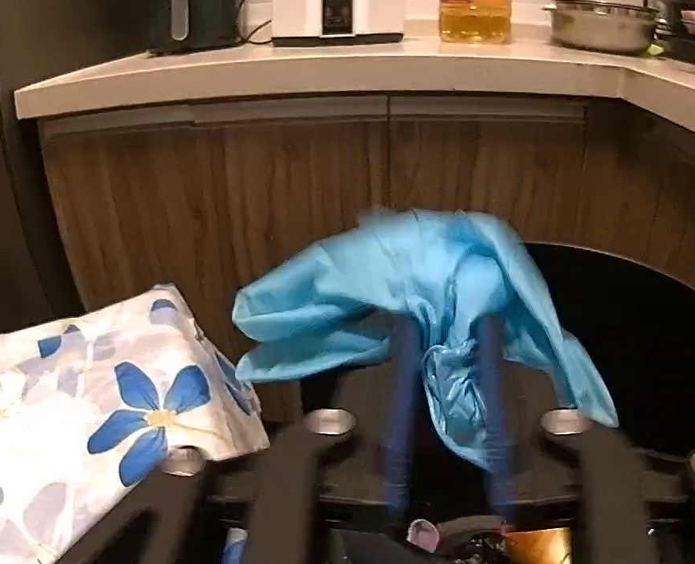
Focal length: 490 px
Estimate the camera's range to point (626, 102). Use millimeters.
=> 590
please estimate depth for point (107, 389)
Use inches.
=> 12
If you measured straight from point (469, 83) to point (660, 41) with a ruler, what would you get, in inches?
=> 29
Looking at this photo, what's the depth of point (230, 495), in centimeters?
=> 8
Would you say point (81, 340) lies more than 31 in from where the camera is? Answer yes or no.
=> no
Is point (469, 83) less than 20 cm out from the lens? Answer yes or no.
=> no
